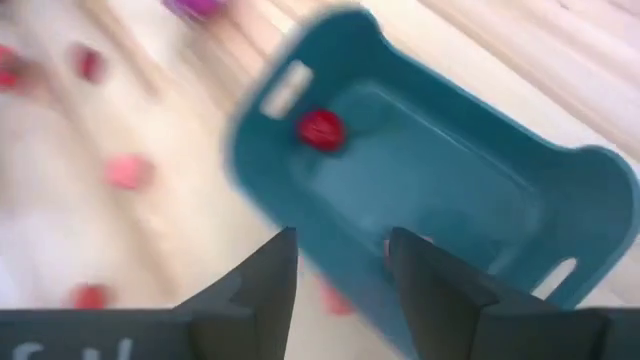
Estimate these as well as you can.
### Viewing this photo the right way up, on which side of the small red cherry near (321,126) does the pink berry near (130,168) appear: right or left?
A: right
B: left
B: left

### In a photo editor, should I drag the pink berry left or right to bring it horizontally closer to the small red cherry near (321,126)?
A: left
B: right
B: right

